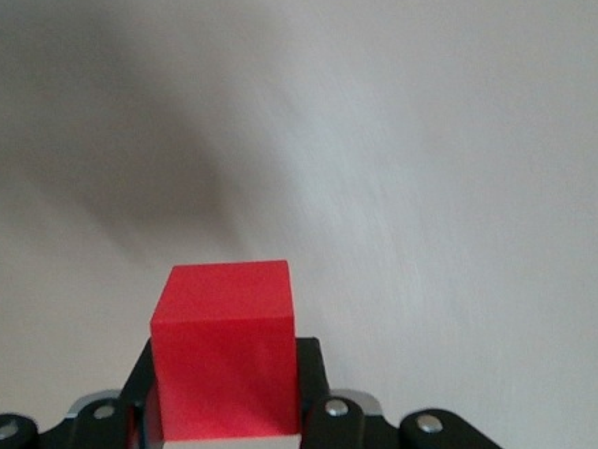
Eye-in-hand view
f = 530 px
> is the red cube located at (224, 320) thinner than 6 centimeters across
yep
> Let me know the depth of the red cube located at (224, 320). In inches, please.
4.9 inches from the camera.
